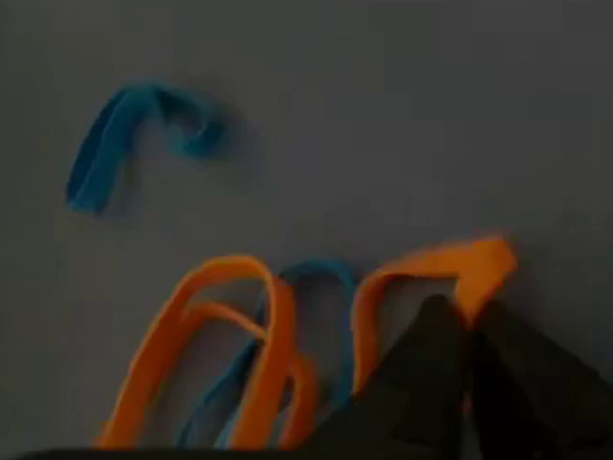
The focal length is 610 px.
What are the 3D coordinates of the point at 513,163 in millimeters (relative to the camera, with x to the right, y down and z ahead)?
(40, -13, 113)

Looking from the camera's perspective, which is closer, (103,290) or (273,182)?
(273,182)

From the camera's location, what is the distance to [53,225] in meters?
0.20

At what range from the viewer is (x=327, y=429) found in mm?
63

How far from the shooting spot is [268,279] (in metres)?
0.12

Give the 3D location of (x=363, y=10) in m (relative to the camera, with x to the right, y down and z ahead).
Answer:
(0.014, -0.053, 0.146)

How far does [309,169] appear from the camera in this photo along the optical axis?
0.474 feet

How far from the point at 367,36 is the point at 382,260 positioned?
5.6 centimetres

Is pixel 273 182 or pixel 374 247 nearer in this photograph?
pixel 374 247

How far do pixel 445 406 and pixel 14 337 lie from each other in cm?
17.0

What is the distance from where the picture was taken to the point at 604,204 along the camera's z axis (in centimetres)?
10.0

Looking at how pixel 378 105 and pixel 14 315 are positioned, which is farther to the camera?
pixel 14 315

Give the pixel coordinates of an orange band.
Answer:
(470, 264)

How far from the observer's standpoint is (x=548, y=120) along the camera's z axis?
0.11 meters

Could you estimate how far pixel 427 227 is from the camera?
0.12 m

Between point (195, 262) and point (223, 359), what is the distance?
2.8cm

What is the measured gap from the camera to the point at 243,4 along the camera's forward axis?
175 millimetres

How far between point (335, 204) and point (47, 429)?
105 mm
